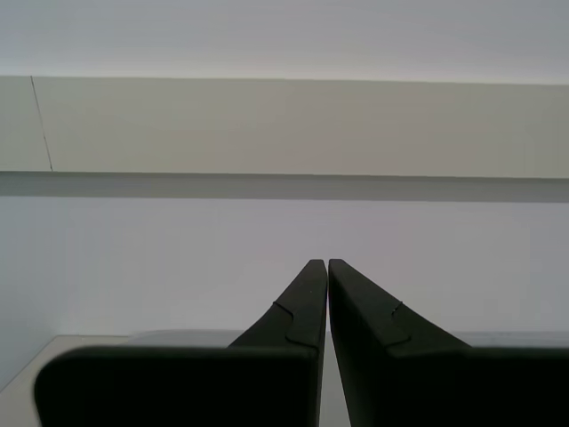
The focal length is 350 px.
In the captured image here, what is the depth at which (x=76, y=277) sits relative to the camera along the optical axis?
0.55m

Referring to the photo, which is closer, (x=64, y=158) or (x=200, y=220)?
(x=64, y=158)

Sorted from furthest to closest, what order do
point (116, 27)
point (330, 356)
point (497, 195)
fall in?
point (330, 356) > point (497, 195) > point (116, 27)

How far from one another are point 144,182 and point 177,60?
0.17 meters

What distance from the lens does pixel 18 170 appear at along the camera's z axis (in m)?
0.45

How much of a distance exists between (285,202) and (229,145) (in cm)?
12.1

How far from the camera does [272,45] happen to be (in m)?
0.42

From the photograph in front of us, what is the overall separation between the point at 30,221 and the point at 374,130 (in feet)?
1.69

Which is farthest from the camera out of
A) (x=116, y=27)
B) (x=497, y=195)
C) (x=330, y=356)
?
(x=330, y=356)

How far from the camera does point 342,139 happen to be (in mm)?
430

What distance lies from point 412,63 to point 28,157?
19.58 inches

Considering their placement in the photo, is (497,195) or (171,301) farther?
(171,301)

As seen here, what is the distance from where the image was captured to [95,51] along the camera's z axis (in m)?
0.42

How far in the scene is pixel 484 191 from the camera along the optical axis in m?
0.50

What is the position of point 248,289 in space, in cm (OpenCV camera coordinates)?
(-6.9, 11.6, 55.8)

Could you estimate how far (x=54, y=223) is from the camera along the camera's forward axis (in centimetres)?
52.0

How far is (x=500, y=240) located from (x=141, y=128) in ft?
1.74

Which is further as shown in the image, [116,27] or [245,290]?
[245,290]

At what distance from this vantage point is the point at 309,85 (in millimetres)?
408

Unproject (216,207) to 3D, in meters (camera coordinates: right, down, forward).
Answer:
(-0.109, -0.013, 0.510)

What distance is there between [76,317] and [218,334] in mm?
237

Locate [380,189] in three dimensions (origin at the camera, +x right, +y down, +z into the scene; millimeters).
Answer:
(128, -39, 499)

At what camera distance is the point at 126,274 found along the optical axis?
1.801ft
